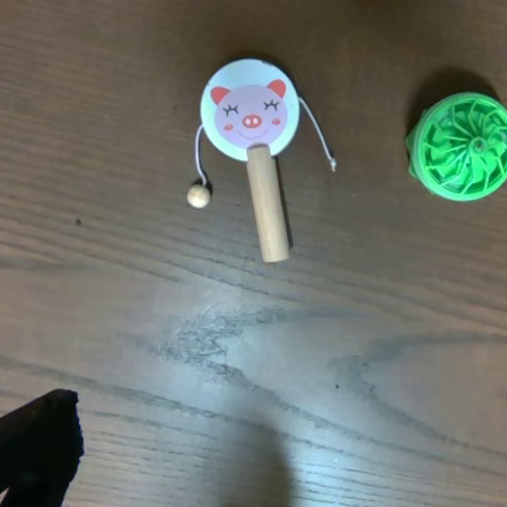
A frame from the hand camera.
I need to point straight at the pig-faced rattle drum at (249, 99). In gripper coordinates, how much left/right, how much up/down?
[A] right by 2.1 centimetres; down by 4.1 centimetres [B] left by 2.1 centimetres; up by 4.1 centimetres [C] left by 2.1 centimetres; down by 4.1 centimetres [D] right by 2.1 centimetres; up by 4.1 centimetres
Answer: [B]
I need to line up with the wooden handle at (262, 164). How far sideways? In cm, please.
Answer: Left by 1.4 centimetres
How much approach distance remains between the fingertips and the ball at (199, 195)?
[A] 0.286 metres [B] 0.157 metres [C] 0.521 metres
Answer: [B]
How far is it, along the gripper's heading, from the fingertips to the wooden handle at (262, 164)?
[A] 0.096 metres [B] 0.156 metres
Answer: [B]
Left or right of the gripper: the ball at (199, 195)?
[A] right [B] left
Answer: [B]
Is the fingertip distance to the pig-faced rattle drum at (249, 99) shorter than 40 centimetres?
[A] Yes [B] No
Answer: [A]
